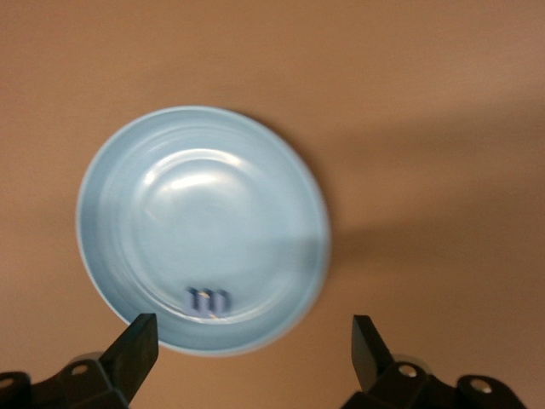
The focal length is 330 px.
the spot at pixel (38, 389) depth value: 10.1 cm.
blue plate (x, y): (205, 214)
the spot at pixel (30, 262)–the spot at pixel (266, 374) distance: 24.4 cm.
